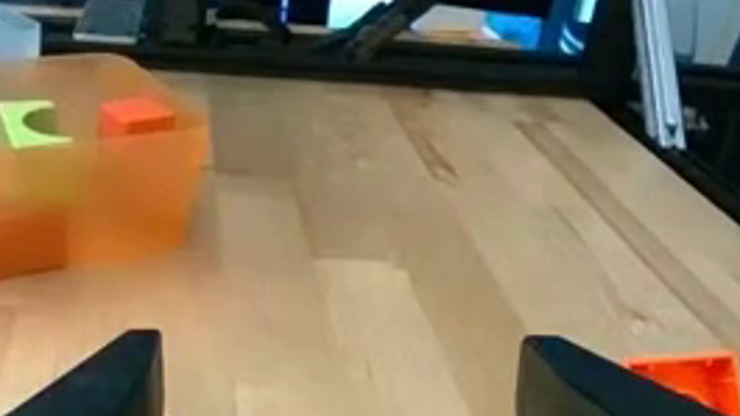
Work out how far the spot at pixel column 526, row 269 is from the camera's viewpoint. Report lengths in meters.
0.498m
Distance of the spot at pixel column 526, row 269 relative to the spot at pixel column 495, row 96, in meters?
0.304m
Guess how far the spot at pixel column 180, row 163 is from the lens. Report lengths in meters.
0.436m
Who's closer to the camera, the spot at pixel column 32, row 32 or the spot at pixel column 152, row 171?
the spot at pixel column 152, row 171
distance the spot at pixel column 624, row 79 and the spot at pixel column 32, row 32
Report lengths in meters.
0.490m
